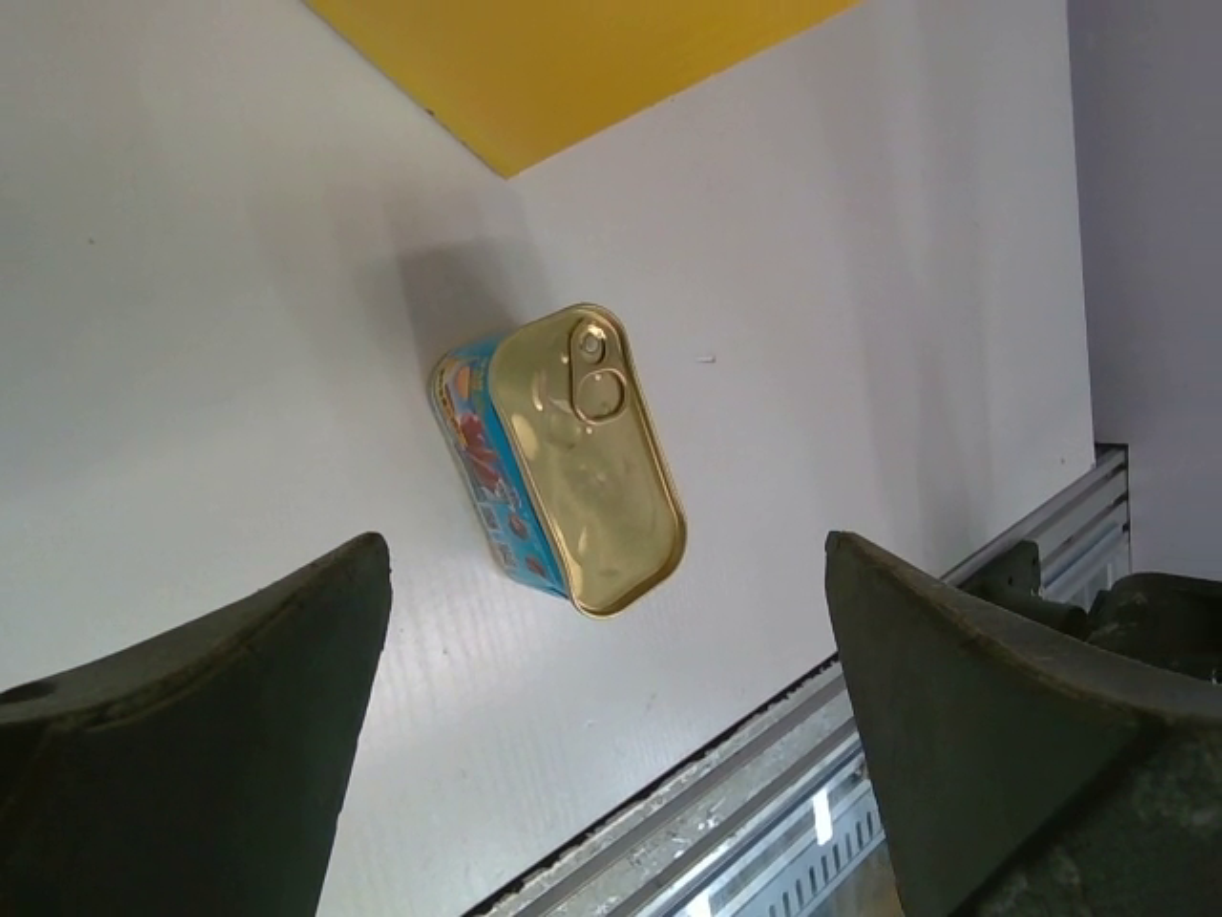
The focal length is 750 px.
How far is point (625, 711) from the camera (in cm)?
32.1
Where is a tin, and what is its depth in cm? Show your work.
Position in the image: (541, 409)
Opposite edges: (515, 331), (616, 611)
Span in the image = sqrt((616 - 515)**2 + (611 - 331)**2) = 298 px
Physical span ~ 9.8 cm
Distance from the camera = focal length * physical span / span in the image = 750 * 9.8 / 298 = 24.7 cm
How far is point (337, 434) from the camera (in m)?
0.24
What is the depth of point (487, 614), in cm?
27.8
